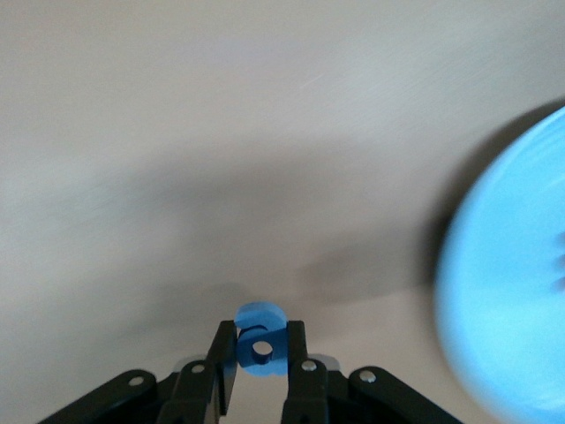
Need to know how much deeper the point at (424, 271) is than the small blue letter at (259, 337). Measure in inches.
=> approximately 2.0 in
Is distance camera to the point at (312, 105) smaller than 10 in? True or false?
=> true
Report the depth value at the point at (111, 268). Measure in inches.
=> approximately 8.3 in
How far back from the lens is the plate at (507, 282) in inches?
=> approximately 7.5 in
